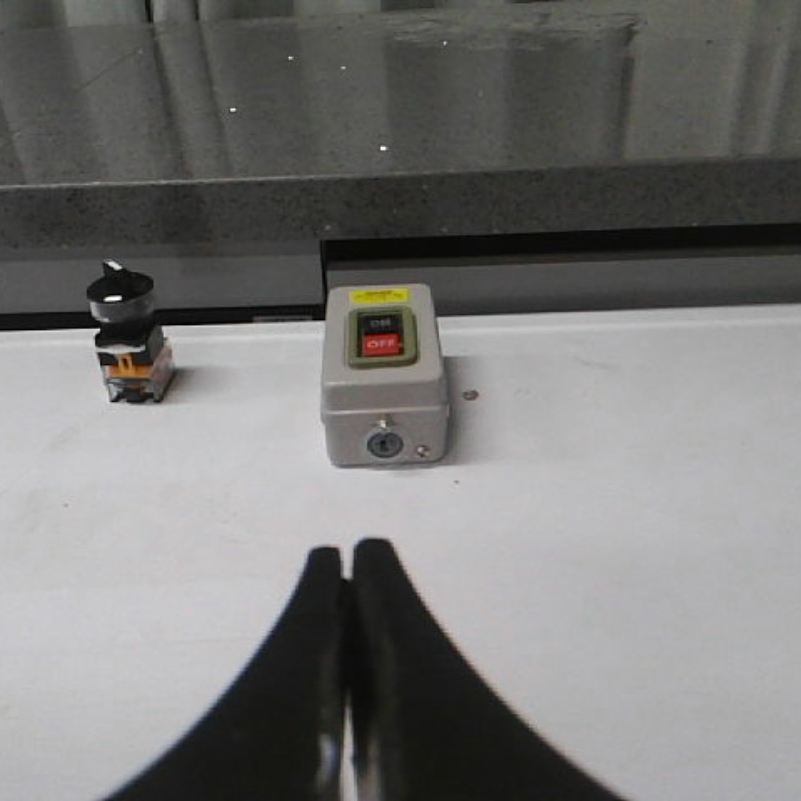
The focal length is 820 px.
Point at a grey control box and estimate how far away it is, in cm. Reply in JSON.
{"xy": [384, 401], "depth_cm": 37.1}
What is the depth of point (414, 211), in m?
0.473
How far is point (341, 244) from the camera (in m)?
0.508
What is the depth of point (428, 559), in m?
0.340
